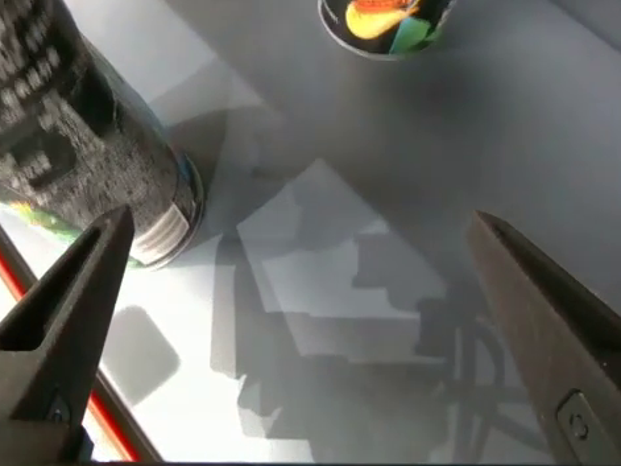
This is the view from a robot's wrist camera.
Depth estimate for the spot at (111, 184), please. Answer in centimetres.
Its depth is about 13 cm.
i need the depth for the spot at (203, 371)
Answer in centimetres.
I'd say 19 cm.
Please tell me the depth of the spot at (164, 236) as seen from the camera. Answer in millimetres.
The spot at (164, 236) sits about 182 mm away.
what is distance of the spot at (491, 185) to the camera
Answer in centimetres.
I'd estimate 22 cm.
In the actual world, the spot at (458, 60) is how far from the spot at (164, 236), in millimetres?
Approximately 184 mm.
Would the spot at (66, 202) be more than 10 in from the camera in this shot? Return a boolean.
false
